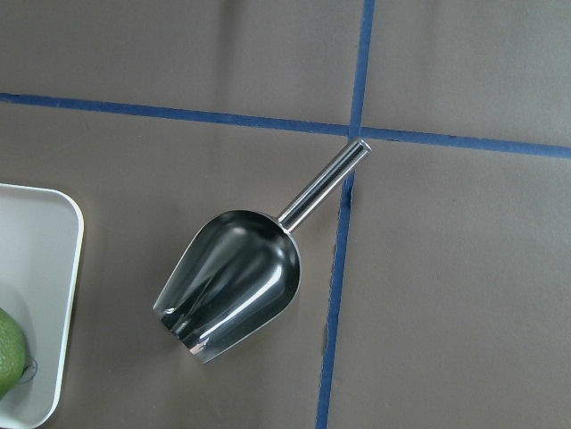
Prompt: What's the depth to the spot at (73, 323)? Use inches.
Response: Around 15.5 in

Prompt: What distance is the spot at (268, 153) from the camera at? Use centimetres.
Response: Around 39.1 cm

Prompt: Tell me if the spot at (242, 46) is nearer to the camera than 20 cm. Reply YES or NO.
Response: NO

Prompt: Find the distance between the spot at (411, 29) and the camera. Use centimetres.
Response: Around 38.7 cm

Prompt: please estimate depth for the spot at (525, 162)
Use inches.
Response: Around 14.8 in

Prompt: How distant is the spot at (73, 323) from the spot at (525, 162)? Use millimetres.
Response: Around 449 mm

